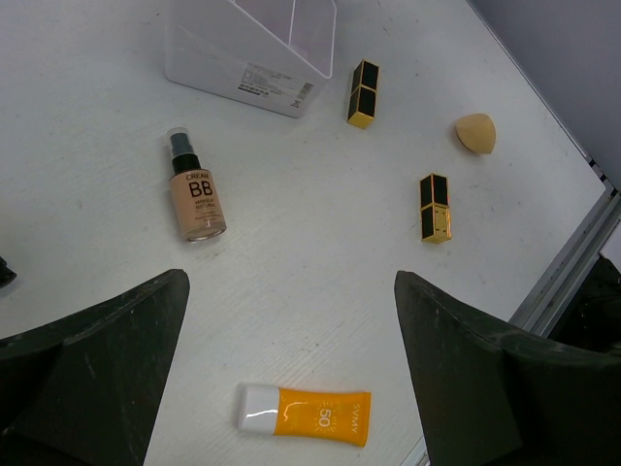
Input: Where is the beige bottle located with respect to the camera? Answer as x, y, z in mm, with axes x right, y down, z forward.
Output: -89, -38, 306
